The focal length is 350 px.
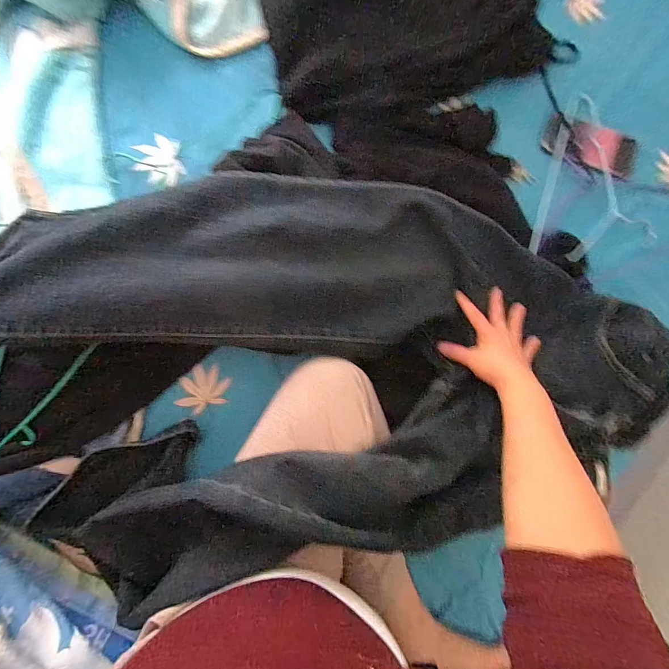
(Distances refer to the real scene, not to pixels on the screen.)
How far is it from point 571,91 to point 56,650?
1.071 m

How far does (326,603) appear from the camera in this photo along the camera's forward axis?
40.6 centimetres

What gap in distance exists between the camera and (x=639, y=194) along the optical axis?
55.7 centimetres

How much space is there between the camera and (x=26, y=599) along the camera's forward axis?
41.4cm

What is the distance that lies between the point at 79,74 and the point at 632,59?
0.939 metres

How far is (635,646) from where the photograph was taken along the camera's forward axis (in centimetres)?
22.2

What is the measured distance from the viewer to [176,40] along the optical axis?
1.733 feet

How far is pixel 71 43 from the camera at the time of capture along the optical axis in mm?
526

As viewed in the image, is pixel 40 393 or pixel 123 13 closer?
pixel 40 393

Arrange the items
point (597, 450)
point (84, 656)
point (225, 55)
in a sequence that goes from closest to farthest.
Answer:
1. point (84, 656)
2. point (597, 450)
3. point (225, 55)

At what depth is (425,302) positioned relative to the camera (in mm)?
499

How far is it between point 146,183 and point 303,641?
0.629 meters

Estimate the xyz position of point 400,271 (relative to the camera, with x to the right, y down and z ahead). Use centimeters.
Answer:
(9.6, -9.1, 49.6)

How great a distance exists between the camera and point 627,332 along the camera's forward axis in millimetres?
468

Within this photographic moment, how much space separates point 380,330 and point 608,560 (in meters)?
0.332

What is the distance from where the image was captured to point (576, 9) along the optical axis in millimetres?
584

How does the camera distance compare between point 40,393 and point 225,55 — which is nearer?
point 40,393

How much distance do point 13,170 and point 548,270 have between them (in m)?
0.795

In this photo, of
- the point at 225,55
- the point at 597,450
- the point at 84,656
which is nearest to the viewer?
the point at 84,656

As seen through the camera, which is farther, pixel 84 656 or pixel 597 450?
pixel 597 450

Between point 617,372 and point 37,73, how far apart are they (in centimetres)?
93.8

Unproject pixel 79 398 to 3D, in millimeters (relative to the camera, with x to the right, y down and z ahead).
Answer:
(-336, 84, 465)

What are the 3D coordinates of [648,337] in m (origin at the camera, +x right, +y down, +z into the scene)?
(0.424, 0.003, 0.463)
